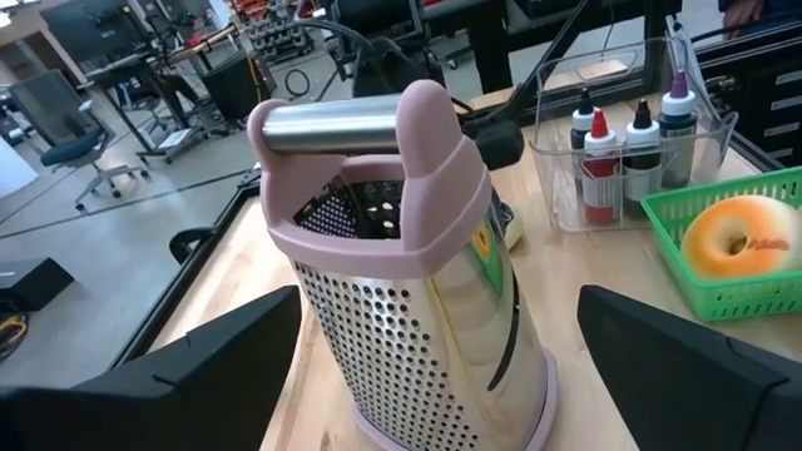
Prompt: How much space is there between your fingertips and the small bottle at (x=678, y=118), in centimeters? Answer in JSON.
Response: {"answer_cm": 40.9}

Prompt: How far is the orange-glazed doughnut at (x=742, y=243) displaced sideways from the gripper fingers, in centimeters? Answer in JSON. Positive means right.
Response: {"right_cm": 24.8}

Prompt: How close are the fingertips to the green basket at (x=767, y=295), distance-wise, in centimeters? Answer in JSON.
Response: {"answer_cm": 29.9}

